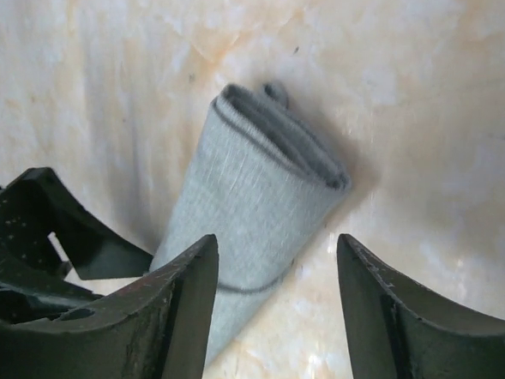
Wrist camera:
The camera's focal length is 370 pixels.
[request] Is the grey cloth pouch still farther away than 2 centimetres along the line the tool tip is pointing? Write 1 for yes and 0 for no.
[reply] 1
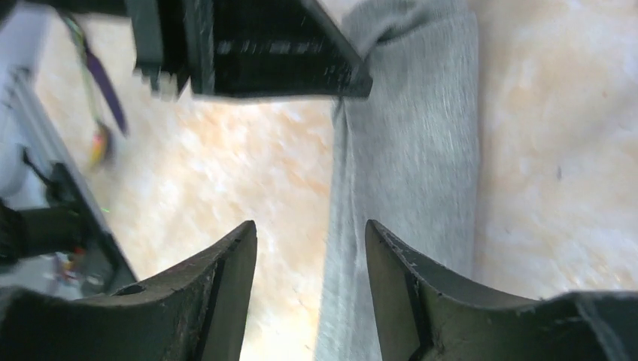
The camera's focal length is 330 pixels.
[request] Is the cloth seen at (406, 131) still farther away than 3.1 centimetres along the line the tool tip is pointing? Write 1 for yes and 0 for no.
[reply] 1
